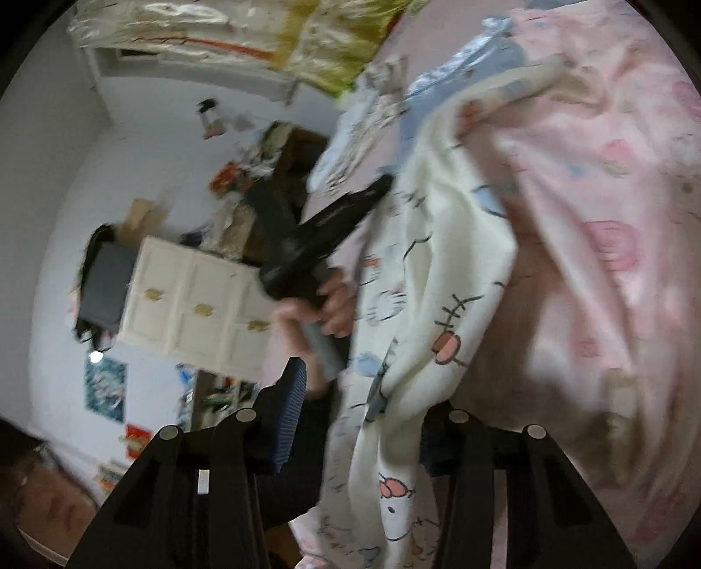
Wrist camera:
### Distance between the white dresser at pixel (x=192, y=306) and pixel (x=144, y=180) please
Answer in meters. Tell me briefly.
About 1.21 meters, straight-line.

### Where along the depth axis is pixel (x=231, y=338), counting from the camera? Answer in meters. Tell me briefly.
Estimated at 1.45 meters.

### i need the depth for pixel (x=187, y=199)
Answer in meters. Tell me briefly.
Estimated at 1.66 meters.

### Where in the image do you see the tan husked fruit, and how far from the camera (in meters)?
No tan husked fruit in view, so I can't say.

